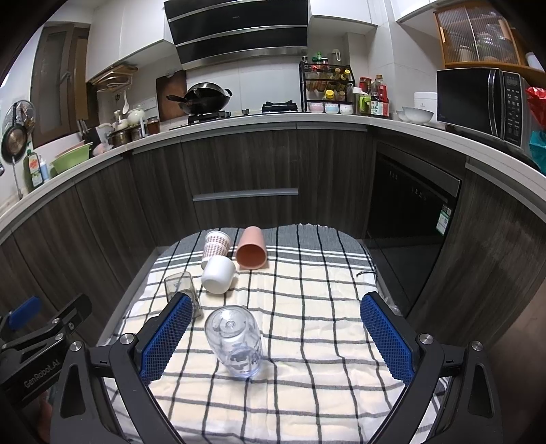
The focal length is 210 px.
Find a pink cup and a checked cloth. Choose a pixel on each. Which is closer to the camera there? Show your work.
Pink cup: pixel (251, 255), depth ~ 52.5 cm
Checked cloth: pixel (323, 384), depth ~ 26.5 cm
Depths: 26.5 < 52.5
Closer to the camera: checked cloth
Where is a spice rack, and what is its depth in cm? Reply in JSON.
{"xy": [306, 79], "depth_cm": 107.2}
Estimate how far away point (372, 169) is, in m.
1.004
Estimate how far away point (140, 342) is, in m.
0.065
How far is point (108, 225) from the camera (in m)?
0.857
